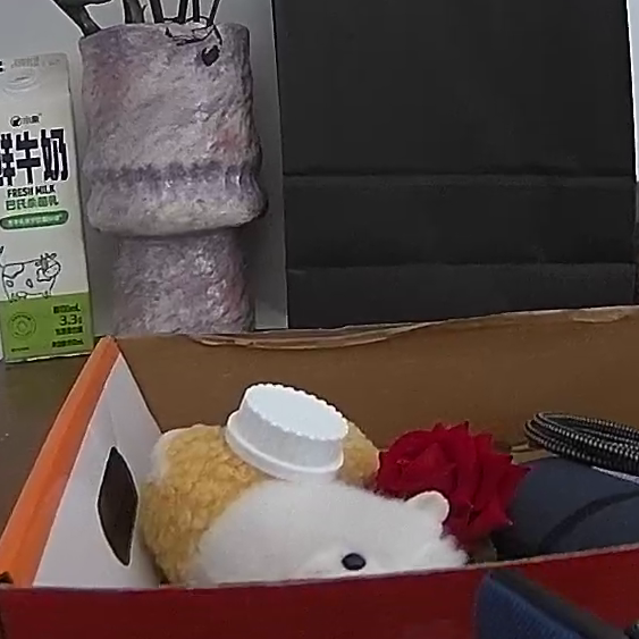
> Suppose something hits the red flower seen at (455, 460) on the side opposite the large white cap seen at (279, 429). Does the red flower seen at (455, 460) move right or left in the image?
A. right B. left
B. left
> Seen from the camera, does reaching the red flower seen at (455, 460) from its left put the hand between the plush toy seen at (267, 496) and the red flower seen at (455, 460)?
A. no B. yes
B. yes
